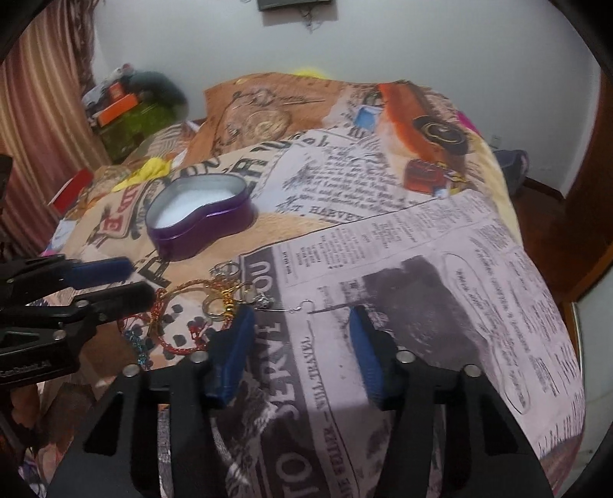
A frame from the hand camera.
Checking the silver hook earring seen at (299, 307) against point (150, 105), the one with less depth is the silver hook earring seen at (299, 307).
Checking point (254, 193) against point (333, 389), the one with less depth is point (333, 389).
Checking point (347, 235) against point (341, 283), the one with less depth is point (341, 283).
